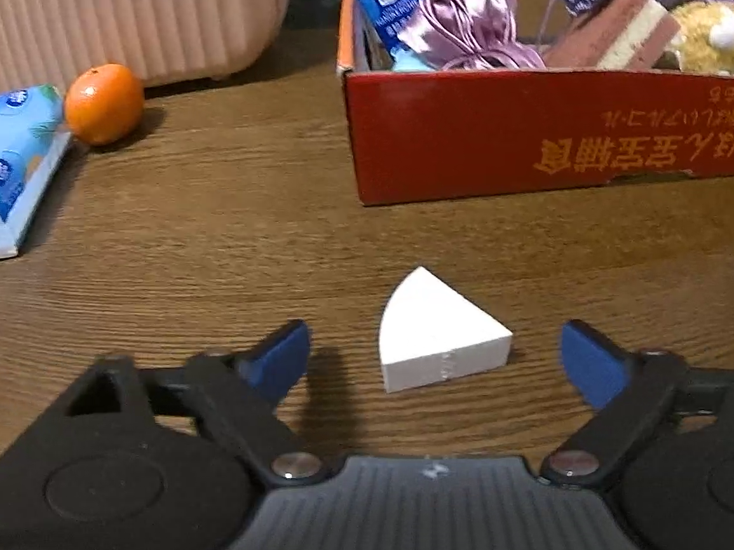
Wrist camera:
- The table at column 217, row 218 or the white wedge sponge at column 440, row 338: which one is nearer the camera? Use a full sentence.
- Between the white wedge sponge at column 440, row 338 and the table at column 217, row 218, the nearer to the camera turns out to be the white wedge sponge.
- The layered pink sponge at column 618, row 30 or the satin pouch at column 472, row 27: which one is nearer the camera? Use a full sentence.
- Between the satin pouch at column 472, row 27 and the layered pink sponge at column 618, row 30, the nearer to the camera turns out to be the layered pink sponge.
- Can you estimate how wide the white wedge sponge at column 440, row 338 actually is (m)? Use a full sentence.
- Edge to edge, the white wedge sponge at column 440, row 338 spans 0.037 meters.
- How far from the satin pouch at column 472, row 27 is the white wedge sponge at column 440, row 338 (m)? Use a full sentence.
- Measured in 3D, the distance from the white wedge sponge at column 440, row 338 to the satin pouch at column 472, row 27 is 0.171 meters.
